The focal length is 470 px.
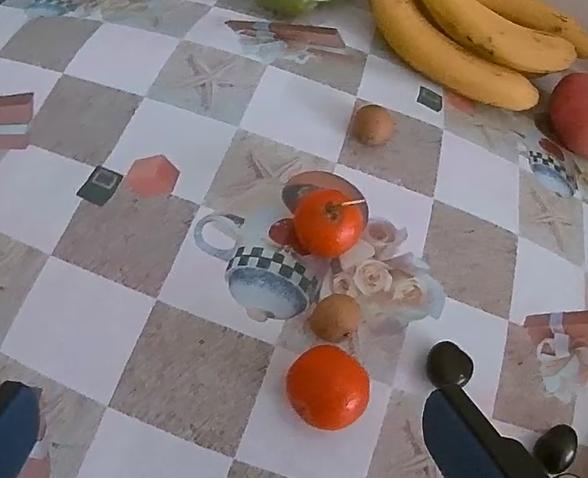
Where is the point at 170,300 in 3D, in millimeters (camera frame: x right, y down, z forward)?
(-64, 32, 237)

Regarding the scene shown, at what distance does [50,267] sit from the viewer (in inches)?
9.10

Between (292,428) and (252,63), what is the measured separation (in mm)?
244

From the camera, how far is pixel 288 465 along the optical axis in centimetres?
21.0

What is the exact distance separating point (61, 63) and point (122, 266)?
17.1cm

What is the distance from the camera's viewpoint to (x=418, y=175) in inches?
11.86

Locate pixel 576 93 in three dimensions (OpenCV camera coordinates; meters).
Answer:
(0.236, -0.117, 0.320)

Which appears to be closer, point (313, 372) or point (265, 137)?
point (313, 372)

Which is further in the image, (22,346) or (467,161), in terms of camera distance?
(467,161)

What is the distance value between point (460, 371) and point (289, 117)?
19.0cm

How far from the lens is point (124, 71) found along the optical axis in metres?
0.298

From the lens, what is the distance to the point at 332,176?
0.949 ft

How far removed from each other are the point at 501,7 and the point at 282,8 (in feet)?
0.605

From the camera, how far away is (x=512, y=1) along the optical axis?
0.329m

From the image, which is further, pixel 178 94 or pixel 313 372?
pixel 178 94

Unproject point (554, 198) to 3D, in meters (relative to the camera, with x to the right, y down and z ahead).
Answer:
(0.202, -0.031, 0.319)

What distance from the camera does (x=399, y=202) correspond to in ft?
0.950

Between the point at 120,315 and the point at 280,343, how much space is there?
0.278 feet

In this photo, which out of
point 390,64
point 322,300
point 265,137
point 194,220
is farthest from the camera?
point 390,64

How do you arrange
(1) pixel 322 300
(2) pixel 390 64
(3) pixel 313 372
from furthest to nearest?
(2) pixel 390 64 → (1) pixel 322 300 → (3) pixel 313 372

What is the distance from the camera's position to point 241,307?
0.797 ft

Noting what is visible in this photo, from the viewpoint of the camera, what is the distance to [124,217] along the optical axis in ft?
0.829

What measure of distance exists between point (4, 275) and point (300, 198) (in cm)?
17.9
